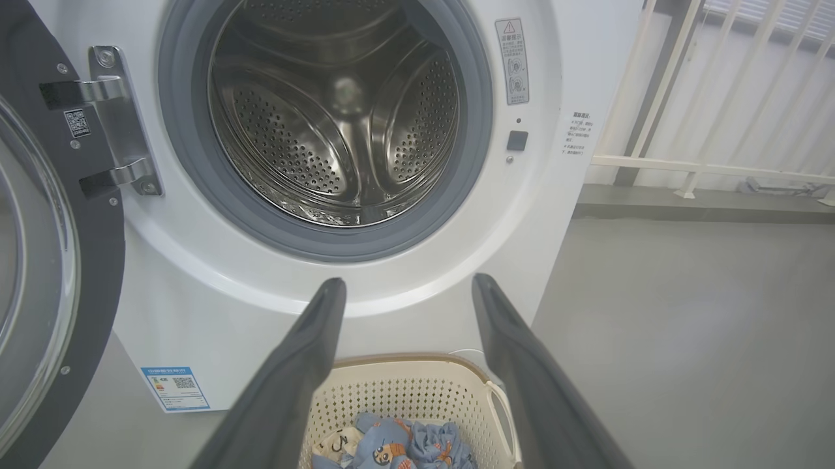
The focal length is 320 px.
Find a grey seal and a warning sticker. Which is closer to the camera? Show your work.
Grey seal: at (366, 243), depth ≈ 40.9 cm
Warning sticker: at (511, 60), depth ≈ 32.2 cm
Compare the depths: 32.2 < 40.9
Closer to the camera: warning sticker
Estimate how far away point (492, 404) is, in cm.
44.5
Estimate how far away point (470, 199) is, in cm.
40.1
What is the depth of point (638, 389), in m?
0.648
